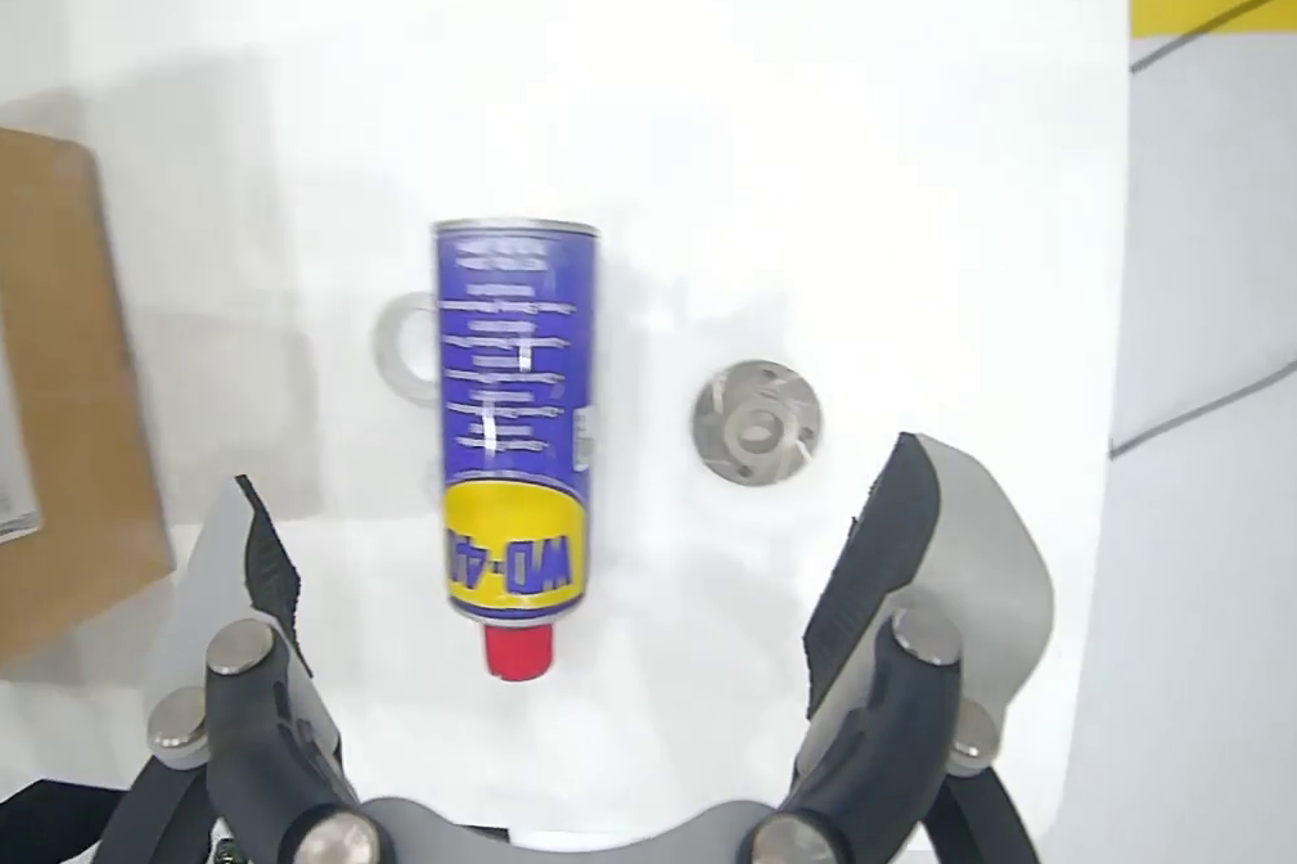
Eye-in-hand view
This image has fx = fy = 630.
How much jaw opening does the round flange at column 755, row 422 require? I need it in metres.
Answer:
Maybe 0.056 m.
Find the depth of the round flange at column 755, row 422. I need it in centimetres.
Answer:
It's roughly 26.7 cm from the lens.
